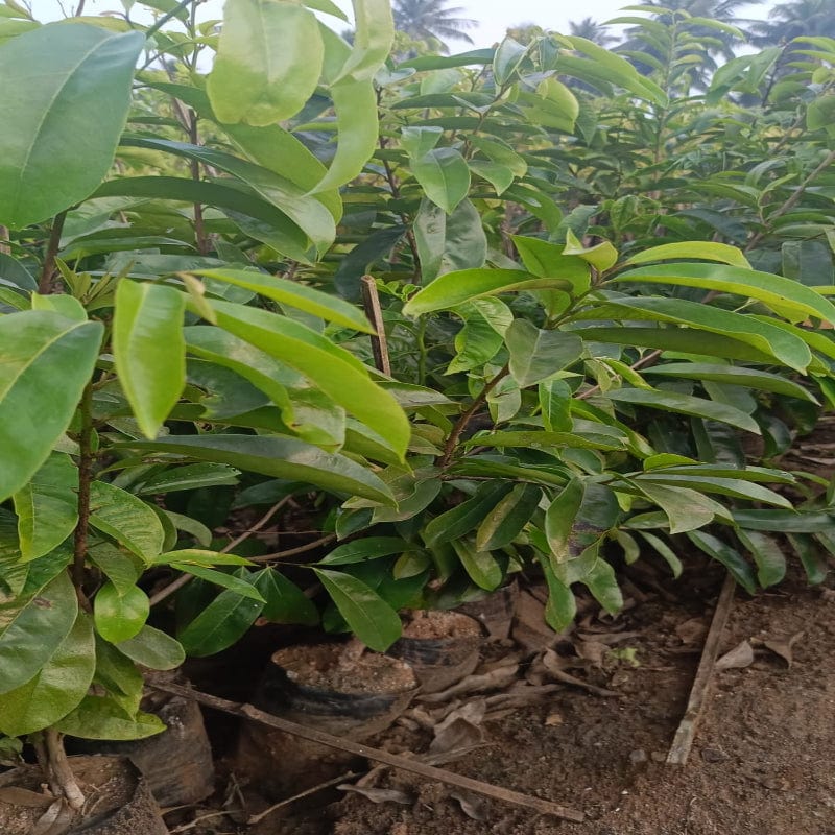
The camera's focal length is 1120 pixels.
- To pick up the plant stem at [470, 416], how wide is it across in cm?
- 0.8 centimetres
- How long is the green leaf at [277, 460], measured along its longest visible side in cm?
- 18.3 centimetres
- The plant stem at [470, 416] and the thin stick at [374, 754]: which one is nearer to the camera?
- The plant stem
